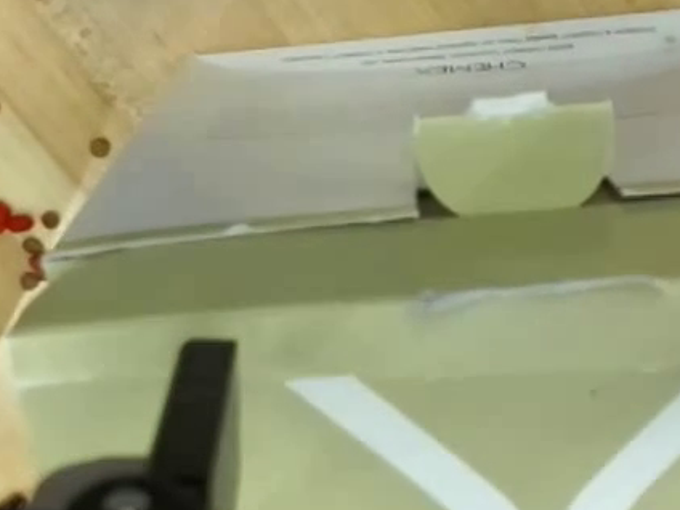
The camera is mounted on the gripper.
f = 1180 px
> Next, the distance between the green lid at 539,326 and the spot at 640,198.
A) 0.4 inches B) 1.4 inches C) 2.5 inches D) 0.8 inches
B
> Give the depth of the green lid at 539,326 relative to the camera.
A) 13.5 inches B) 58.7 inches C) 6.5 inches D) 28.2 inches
C
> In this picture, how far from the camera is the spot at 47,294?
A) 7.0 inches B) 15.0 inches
A
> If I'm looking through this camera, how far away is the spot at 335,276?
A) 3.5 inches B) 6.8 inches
B
